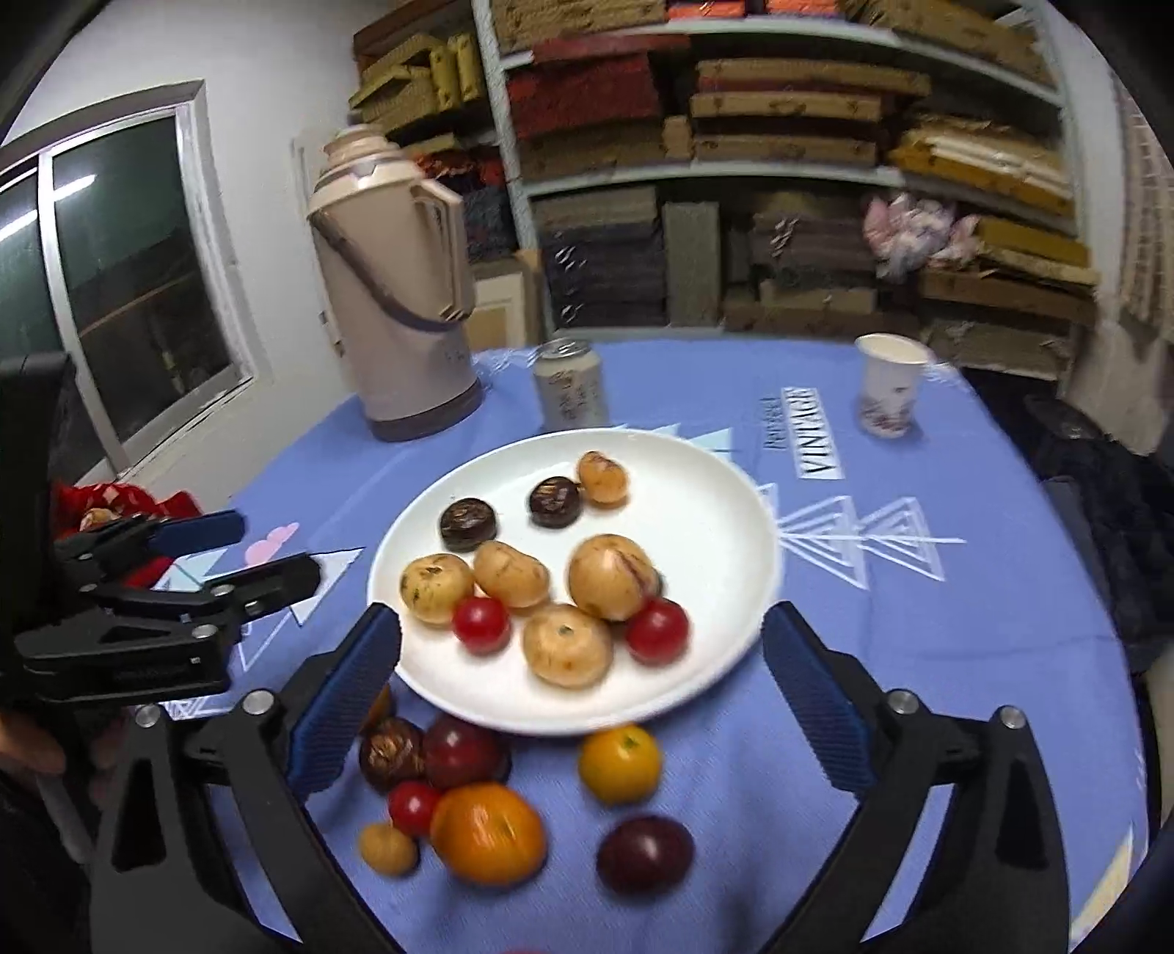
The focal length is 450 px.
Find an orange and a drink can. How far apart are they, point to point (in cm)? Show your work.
Orange: at (486, 833), depth: about 13.1 cm
Drink can: at (569, 376), depth: about 39.5 cm
Difference across the image: about 23.1 cm
Depth difference = 39.5 - 13.1 = 26.4 cm
Total distance = sqrt(difference across the image^2 + depth difference^2) = sqrt(23.1^2 + 26.4^2) = 35.1 cm
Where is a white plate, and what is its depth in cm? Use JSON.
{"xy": [695, 511], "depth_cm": 31.3}
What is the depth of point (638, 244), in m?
1.23
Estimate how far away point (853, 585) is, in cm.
24.1
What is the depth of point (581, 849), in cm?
15.2
